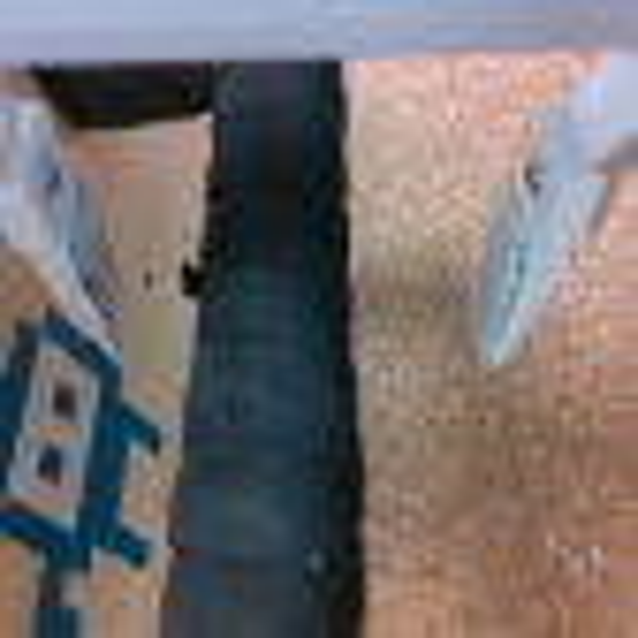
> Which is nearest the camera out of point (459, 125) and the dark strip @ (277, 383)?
The nearer one is the dark strip @ (277, 383).
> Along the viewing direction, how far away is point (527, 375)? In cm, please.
27.9 centimetres from the camera.
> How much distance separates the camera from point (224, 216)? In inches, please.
About 6.0 inches.
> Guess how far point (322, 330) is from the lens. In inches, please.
Close to 5.4 inches.
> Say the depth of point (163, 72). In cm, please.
Roughly 20.0 centimetres.
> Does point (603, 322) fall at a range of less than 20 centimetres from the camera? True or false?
false
